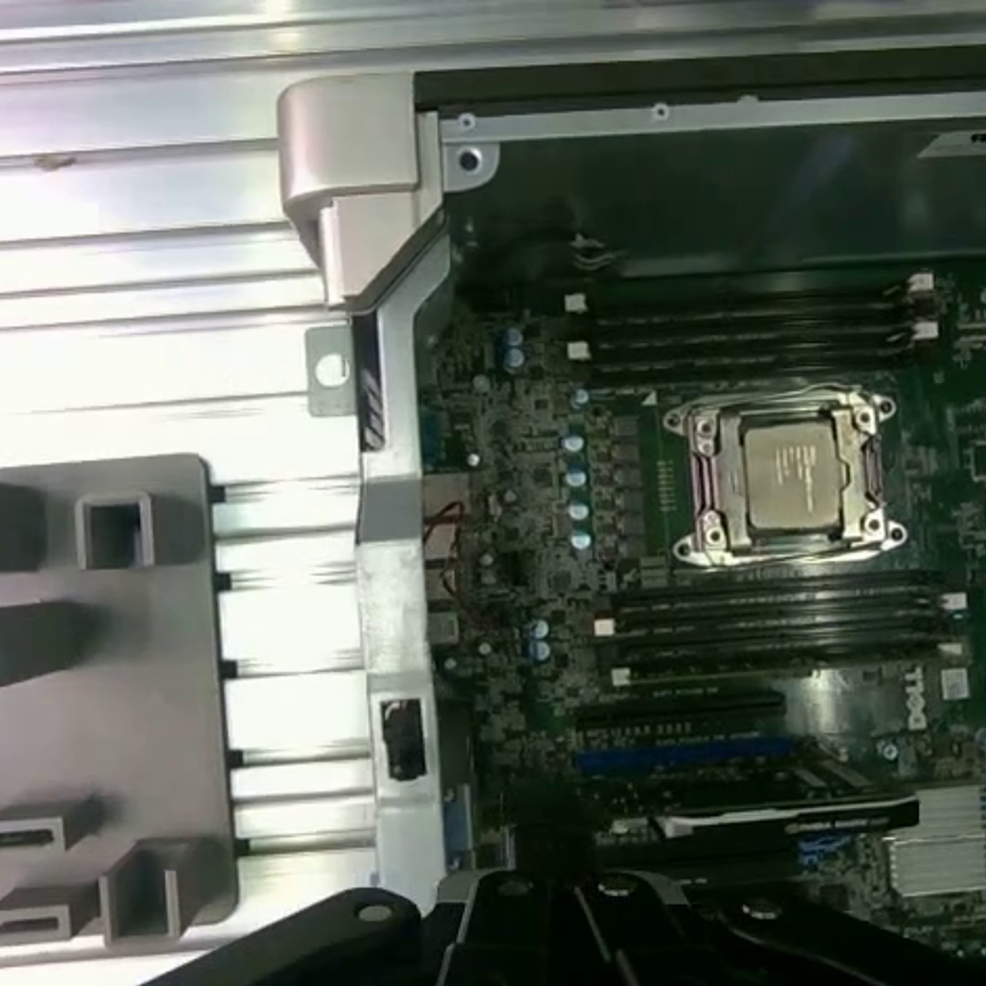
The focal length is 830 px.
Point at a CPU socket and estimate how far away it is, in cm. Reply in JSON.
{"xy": [786, 465], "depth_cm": 35.4}
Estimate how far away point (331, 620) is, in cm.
37.3
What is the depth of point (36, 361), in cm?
37.4
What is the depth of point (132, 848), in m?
0.353
